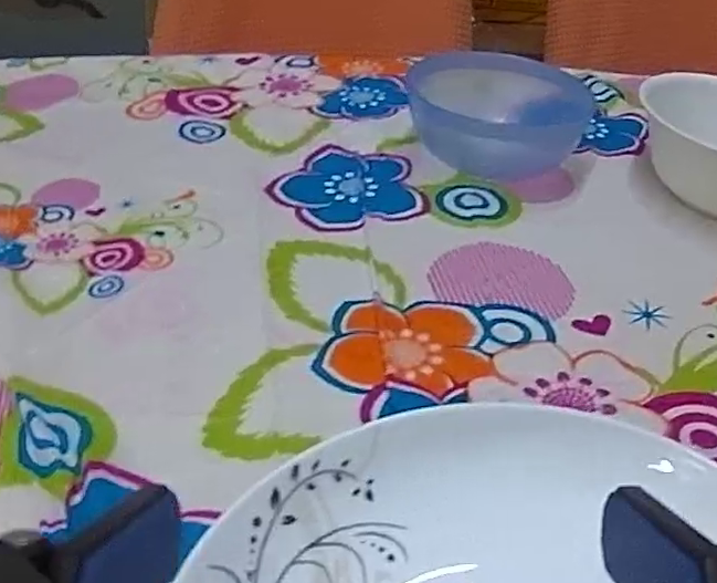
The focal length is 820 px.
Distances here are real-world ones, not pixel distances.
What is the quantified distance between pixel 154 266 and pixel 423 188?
0.14 metres

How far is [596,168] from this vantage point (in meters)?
0.44

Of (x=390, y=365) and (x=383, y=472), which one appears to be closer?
(x=383, y=472)

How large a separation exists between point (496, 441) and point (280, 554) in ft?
0.23

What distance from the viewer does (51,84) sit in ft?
1.65

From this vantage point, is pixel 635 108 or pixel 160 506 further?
pixel 635 108

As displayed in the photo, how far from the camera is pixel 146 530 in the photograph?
12.4 cm

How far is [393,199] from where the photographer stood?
39.8cm

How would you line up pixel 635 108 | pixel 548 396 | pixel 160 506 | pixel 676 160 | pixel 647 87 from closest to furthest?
pixel 160 506, pixel 548 396, pixel 676 160, pixel 647 87, pixel 635 108

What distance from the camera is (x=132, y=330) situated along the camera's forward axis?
1.017ft

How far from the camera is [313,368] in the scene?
0.975ft

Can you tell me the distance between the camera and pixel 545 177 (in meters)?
0.42

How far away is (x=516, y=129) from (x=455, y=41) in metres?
0.56

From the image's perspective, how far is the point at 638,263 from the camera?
1.195ft

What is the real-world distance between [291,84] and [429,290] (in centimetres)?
22.1

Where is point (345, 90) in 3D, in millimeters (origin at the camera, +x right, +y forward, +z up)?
(-9, 501, 125)

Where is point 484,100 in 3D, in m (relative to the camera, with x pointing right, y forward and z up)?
(0.071, 0.458, 0.109)

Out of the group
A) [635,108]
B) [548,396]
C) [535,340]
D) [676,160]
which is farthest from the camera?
[635,108]

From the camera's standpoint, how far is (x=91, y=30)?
57.77 inches

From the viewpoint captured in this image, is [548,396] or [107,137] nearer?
[548,396]

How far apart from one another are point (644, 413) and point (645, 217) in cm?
14.5

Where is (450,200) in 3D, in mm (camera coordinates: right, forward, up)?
(45, 398, 44)

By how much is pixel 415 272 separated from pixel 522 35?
0.98 m
